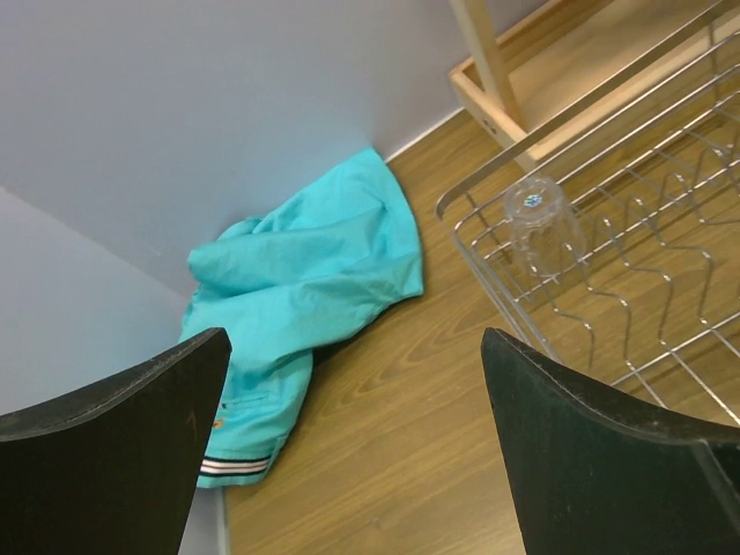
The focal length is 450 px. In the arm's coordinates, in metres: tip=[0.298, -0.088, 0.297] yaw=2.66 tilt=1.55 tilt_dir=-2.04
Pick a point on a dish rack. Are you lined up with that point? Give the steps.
Dish rack: pixel (638, 312)
Where the gripper would land, going straight down: (546, 509)
Gap right in the picture ≈ 0.112 m
Gap up in the picture ≈ 0.138 m
Picture right, in the arm's axes = (cos(yaw), sin(yaw)) = (cos(2.66), sin(2.66)) = (-0.886, 0.463)
Picture up, in the arm's axes = (-sin(yaw), cos(yaw)) = (-0.463, -0.886)
Move = gap right × picture right + gap up × picture up = 0.112 × (-0.886, 0.463) + 0.138 × (-0.463, -0.886) = (-0.163, -0.070) m
Goal = tip + move = (0.298, -0.088) + (-0.163, -0.070) = (0.135, -0.158) m
Distance to move = √((-0.163)² + (-0.070)²) = 0.177 m
Lined up (within 0.02 m)? 0.177 ≥ 0.02, so no
